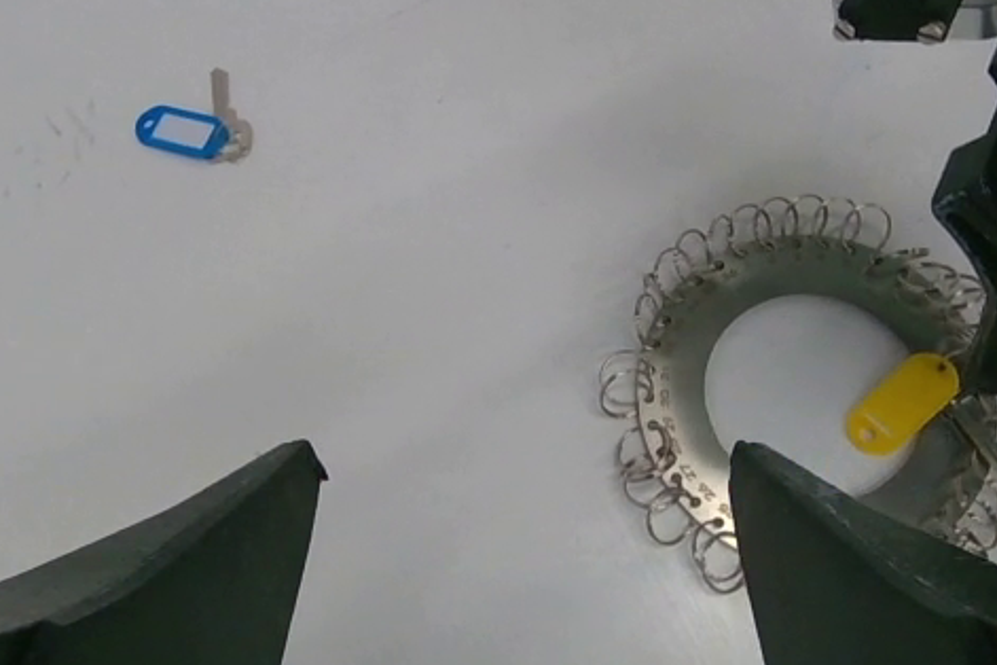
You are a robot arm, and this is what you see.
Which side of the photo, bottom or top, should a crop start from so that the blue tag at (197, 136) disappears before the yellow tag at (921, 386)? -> top
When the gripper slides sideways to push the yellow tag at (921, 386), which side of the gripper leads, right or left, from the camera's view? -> right
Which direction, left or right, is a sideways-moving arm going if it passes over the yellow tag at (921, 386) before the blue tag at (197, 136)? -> left
